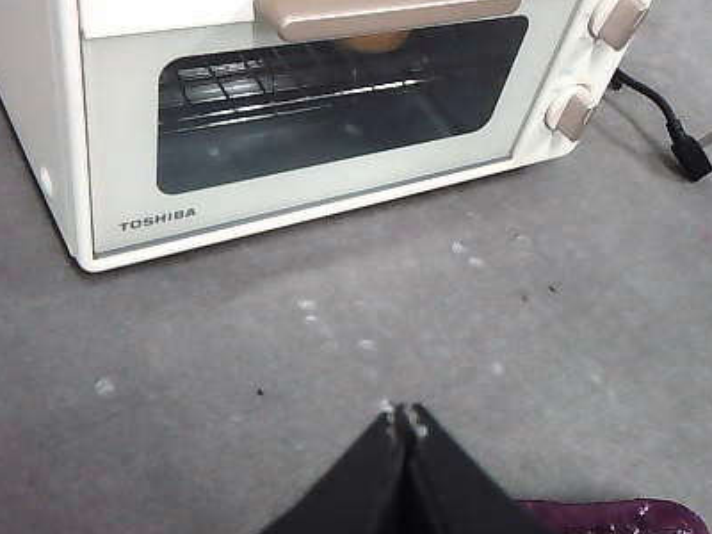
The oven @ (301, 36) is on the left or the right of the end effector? left
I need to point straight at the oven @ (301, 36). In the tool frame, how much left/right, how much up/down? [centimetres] left 4.6 cm, then up 4.2 cm
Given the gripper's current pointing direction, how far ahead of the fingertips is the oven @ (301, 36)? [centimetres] 26.0 cm
